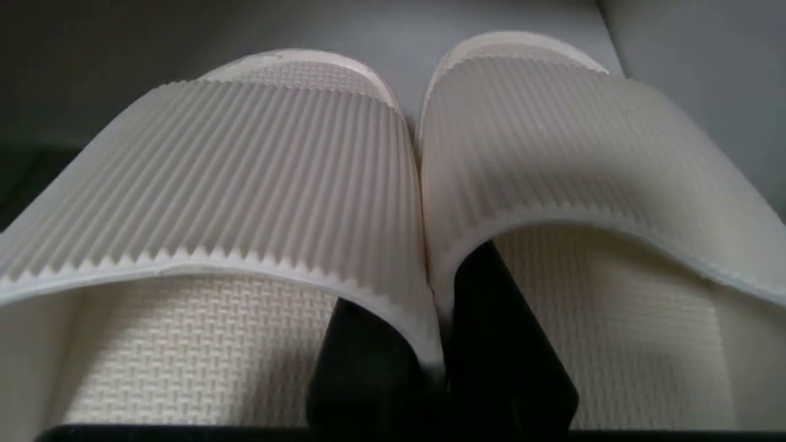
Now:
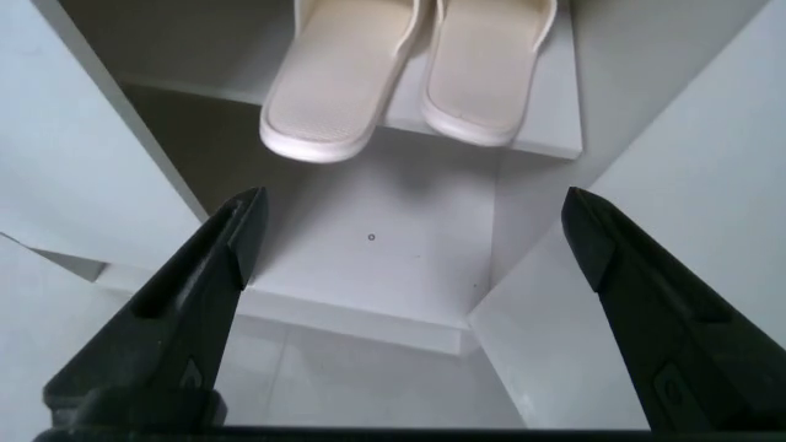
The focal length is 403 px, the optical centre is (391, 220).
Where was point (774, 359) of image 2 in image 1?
on the gripper
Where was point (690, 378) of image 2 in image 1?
on the gripper
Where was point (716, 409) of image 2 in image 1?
on the gripper
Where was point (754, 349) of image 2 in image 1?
on the gripper
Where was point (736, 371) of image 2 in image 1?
on the gripper
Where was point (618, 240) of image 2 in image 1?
on the gripper
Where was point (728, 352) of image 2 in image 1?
on the gripper
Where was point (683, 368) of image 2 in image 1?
on the gripper
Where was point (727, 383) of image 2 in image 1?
on the gripper
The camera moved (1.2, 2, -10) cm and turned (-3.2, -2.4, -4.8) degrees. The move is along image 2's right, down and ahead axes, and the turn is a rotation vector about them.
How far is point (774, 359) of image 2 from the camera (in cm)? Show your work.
Same point in image 1: it moves with the camera, so can't triangulate
Depth by eye ~ 6.9 cm
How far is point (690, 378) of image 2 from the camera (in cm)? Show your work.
Same point in image 1: it moves with the camera, so can't triangulate
Depth by eye ~ 7.5 cm
